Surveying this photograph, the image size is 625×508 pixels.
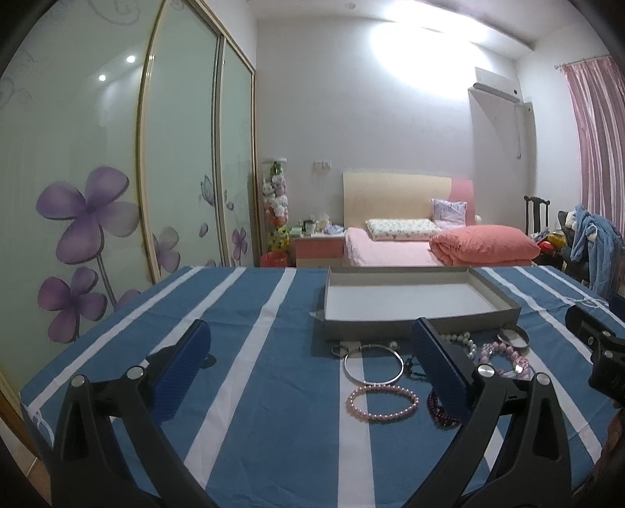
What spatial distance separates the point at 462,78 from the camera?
5.923 ft

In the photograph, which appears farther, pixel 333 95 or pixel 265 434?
pixel 333 95

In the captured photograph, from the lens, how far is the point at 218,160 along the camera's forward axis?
4.805 feet

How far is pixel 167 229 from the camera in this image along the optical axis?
3.295 feet

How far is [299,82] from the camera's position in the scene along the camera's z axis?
2.020m

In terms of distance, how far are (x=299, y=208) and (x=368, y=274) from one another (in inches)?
78.30

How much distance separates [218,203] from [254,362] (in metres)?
1.487

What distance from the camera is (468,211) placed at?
7.099 feet

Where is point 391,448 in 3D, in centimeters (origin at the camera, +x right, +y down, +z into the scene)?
(6.7, 16.4, 14.6)

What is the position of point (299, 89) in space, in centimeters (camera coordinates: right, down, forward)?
(-13.0, -169.8, 204.4)

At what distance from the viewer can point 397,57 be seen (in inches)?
72.30

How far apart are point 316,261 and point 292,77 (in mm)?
1935

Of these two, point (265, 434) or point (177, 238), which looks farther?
point (177, 238)

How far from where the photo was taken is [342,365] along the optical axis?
0.260m

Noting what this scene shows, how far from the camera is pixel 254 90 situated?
80.98 inches

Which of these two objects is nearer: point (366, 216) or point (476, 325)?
point (476, 325)

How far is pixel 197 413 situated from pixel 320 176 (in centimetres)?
231.7

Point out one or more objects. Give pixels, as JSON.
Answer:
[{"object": "pink pearl bracelet", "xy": [382, 403]}, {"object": "silver neck ring", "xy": [373, 362]}, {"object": "dark red bead strand", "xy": [440, 410]}]
